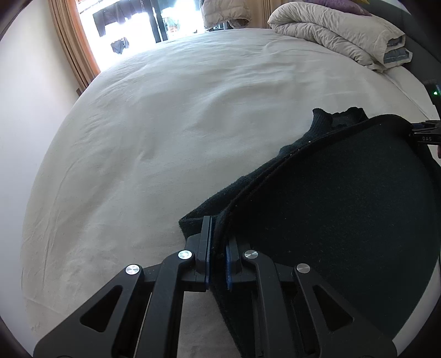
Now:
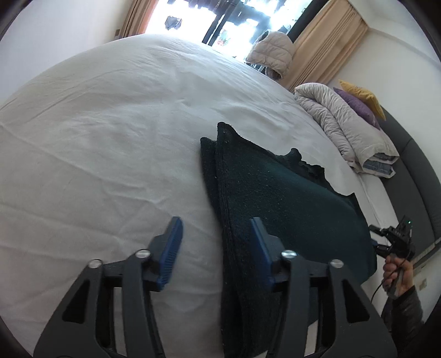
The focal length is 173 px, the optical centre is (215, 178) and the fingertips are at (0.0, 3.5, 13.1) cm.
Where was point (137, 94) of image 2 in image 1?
[95, 191]
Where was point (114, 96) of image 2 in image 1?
[77, 214]
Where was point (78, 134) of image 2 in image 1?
[76, 290]
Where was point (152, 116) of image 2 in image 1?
[117, 217]
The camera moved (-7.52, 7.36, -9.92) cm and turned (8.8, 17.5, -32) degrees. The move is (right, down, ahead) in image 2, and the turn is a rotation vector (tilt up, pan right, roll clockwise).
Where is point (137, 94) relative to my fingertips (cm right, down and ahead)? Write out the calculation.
Same point in image 1: (95, 191)
Lens distortion: too large to triangulate
Estimated depth ≈ 23.1 cm
Right of the camera ≈ -12.5 cm
Down from the camera ≈ -13.3 cm
From the fingertips = (right, down, depth) − fingertips = (-12.5, -13.3, 23.1) − (0.0, 3.5, 13.1) = (-12.5, -16.8, 10.0) cm
Would closing now pinch that exact spot? no
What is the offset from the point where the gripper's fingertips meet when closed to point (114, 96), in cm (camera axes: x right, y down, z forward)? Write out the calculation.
Same point in image 1: (77, 214)
Lens distortion: too large to triangulate
Estimated depth ≈ 20.2 cm
Right of the camera ≈ -15.1 cm
Down from the camera ≈ -12.2 cm
From the fingertips = (right, down, depth) − fingertips = (-15.1, -12.2, 20.2) − (0.0, 3.5, 13.1) = (-15.1, -15.7, 7.1) cm
Would closing now pinch that exact spot? no
